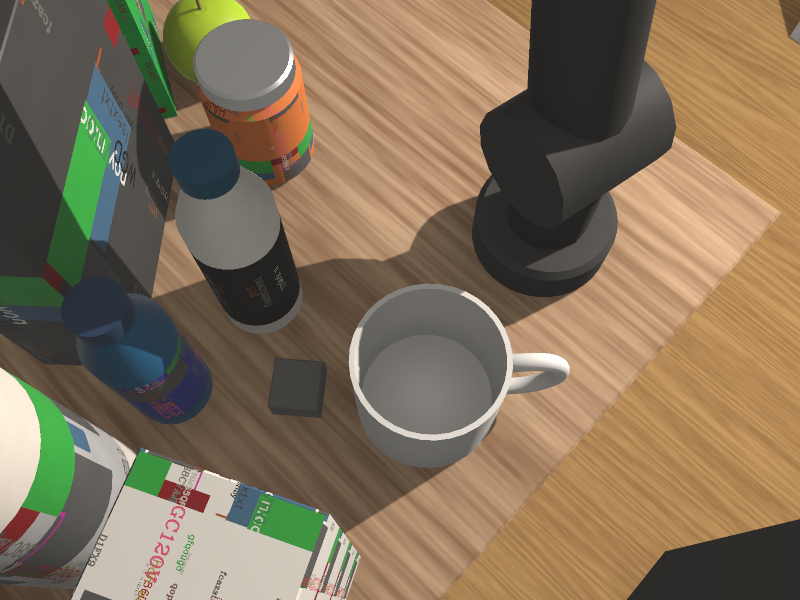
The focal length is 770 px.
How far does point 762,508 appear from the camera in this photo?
51.38 inches

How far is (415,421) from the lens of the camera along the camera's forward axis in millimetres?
467

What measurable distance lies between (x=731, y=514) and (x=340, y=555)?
45.92 inches

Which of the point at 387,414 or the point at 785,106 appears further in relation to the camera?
the point at 785,106

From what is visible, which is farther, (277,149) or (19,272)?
(277,149)

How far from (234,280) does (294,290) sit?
0.064 meters

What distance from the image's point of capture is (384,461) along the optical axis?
0.461 meters

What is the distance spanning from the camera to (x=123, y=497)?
0.827 ft

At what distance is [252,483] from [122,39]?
26.7cm

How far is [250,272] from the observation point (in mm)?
409

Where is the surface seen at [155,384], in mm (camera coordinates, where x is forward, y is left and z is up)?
(402, 128, -44)

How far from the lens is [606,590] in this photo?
1.256 metres

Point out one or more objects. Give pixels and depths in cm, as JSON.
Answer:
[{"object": "jar", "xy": [256, 97], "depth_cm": 44.4}, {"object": "block", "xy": [297, 387], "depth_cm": 45.7}]

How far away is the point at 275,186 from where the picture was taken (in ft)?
1.751

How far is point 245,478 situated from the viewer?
0.458 meters

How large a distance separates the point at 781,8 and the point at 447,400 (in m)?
1.653

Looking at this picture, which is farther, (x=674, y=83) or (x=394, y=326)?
(x=674, y=83)

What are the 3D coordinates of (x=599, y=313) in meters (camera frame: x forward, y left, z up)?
(0.497, -0.129, -0.009)
